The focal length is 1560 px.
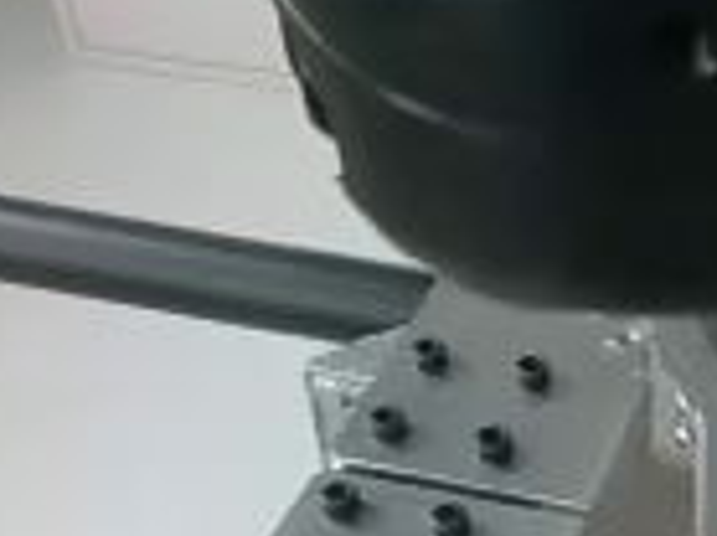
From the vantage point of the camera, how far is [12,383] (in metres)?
1.64

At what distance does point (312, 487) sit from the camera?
0.41 meters

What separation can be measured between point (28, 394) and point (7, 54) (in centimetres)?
67.6

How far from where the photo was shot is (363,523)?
396 millimetres

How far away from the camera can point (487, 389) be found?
1.415 ft

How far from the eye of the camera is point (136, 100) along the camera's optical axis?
202.8 centimetres

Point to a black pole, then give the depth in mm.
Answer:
[64, 249], 567 mm

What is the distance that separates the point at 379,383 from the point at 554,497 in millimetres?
67

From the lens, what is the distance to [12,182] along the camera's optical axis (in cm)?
191.6

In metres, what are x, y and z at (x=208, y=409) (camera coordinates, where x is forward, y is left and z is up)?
(1.568, 0.143, -0.138)

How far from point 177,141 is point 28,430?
484 mm

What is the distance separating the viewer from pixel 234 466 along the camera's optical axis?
1501 mm

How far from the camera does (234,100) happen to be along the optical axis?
2.00 metres

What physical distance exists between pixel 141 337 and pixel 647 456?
4.286 feet

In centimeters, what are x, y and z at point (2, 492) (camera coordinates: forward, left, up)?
(151.7, 32.1, -20.9)
